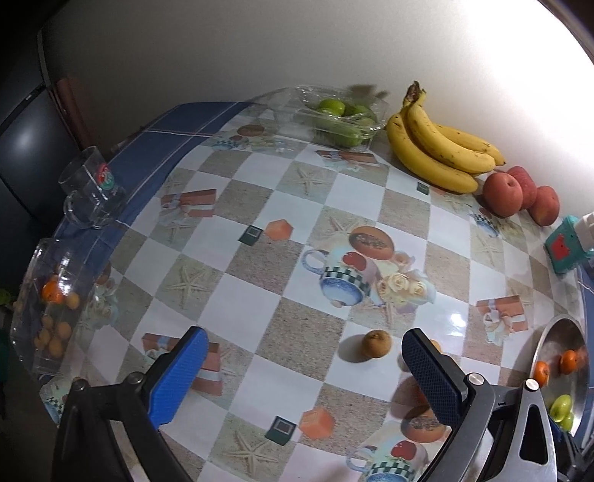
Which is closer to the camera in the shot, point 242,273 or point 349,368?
point 349,368

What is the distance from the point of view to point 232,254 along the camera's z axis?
0.814 ft

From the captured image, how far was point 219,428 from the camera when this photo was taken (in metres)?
0.149

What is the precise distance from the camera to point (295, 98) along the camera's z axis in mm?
383

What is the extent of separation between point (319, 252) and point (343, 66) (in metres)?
0.366

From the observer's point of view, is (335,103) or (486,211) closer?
(486,211)

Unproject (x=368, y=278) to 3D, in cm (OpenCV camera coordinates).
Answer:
(7.2, 3.8, 22.7)

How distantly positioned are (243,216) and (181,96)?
0.515 meters

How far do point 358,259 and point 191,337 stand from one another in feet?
0.615

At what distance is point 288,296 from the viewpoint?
221 millimetres

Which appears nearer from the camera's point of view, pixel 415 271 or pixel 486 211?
pixel 415 271

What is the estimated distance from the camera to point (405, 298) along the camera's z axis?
0.213 metres

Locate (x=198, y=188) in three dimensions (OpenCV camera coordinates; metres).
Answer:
(-0.140, -0.077, 0.306)

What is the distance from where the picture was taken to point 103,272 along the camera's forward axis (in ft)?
0.786

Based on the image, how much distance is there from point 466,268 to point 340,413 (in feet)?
0.715

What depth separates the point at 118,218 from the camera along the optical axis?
291 mm

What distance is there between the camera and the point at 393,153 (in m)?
0.344
